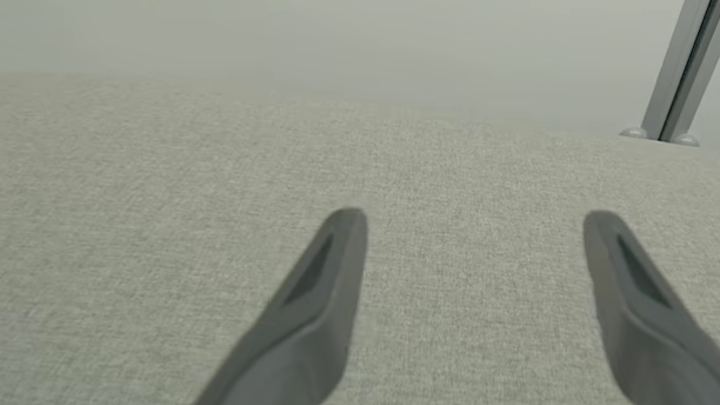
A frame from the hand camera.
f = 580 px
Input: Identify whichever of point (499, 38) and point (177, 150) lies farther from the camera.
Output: Point (499, 38) is the more distant one.
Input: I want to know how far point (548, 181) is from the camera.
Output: I'd estimate 33.6cm.
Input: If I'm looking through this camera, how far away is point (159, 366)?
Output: 22.8cm from the camera.
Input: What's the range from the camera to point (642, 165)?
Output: Approximately 36.6cm.
